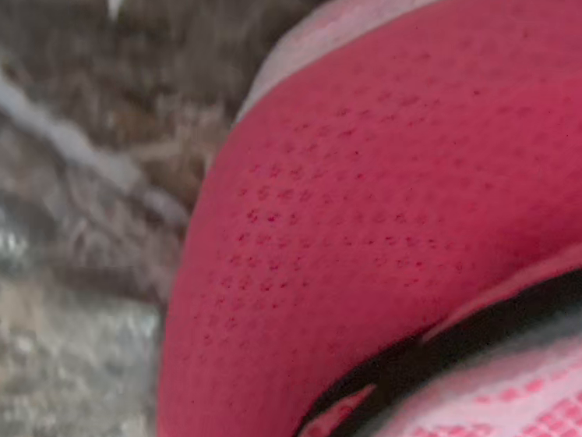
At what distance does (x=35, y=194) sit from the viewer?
3.70 inches

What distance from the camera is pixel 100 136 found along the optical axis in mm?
92

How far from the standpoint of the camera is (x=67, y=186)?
0.094 metres

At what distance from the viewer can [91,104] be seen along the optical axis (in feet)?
0.295

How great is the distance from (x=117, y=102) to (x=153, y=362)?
0.053 m

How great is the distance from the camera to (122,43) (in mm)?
87

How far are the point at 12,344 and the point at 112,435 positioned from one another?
0.102 feet

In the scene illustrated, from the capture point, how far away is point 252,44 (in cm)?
9.2

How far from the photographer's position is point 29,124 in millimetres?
89

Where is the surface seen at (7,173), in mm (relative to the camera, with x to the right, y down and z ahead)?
(-49, -7, 91)

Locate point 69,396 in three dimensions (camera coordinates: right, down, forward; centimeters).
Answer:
(-4.8, 3.6, 11.3)

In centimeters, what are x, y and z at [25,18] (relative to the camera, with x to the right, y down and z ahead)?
(-4.1, -2.9, 8.3)

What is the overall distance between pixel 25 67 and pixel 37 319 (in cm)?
4.6

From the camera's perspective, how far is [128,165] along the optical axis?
0.313 ft

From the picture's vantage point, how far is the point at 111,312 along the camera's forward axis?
0.107m
